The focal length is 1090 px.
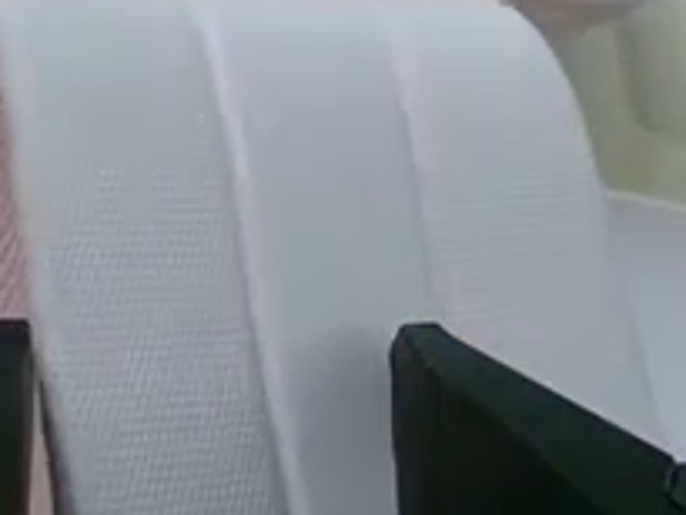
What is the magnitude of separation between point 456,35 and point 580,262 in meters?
0.03

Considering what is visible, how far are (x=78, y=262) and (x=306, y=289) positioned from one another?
0.083 ft

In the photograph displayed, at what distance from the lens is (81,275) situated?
0.10m

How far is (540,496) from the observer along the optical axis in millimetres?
79

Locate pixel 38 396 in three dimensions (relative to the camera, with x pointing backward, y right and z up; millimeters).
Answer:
(-100, -29, -13)

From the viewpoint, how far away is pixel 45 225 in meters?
0.10

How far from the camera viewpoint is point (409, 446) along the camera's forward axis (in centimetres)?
10.0

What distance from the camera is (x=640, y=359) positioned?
0.461ft

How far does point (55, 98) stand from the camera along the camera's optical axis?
0.350 feet

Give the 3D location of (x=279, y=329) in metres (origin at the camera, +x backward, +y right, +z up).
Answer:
(-0.114, -0.007, -0.007)

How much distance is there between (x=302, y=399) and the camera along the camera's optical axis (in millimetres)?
113

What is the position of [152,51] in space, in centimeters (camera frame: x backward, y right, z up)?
(-11.5, -2.1, 2.2)

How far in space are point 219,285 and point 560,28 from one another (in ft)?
0.59

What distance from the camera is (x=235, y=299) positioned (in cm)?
11.2

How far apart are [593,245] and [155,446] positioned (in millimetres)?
64

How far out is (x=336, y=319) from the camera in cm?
11.8

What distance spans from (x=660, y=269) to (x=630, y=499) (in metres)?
0.16
